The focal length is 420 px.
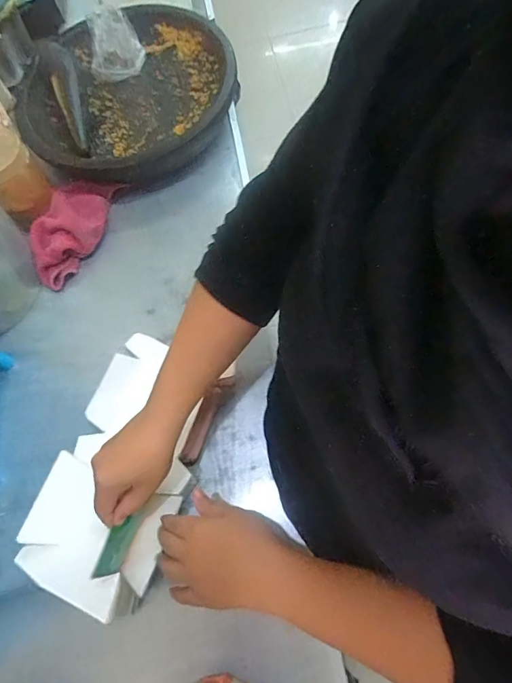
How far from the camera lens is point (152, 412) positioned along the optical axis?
0.452m

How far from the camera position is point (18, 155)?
2.035 feet

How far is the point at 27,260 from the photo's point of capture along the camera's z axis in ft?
2.114

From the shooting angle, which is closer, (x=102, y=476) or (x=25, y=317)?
(x=102, y=476)

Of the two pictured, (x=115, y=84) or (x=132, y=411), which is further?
(x=115, y=84)

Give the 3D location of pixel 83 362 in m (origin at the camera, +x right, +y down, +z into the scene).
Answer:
(-0.250, 0.030, 0.614)

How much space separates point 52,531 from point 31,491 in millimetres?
83

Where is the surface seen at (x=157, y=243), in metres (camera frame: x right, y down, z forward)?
(-0.161, -0.160, 0.692)

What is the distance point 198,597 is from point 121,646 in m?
0.186

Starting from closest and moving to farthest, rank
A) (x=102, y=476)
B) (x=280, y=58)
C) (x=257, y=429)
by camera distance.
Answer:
(x=102, y=476), (x=257, y=429), (x=280, y=58)

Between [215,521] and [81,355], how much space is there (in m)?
0.331

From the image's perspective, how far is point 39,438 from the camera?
23.10 inches

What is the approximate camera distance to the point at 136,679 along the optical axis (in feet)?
1.567

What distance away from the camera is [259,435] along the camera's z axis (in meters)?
0.563

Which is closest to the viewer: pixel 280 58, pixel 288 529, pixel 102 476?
pixel 102 476

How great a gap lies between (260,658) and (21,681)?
0.898 ft

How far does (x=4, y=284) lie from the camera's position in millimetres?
617

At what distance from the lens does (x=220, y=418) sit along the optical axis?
0.565m

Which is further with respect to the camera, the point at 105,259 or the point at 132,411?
the point at 105,259

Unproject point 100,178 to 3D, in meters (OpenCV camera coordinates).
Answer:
(-0.254, -0.265, 0.692)

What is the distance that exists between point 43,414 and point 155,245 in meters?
0.307

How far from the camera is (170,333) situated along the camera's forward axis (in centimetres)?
61.7

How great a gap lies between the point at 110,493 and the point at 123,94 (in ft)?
2.202
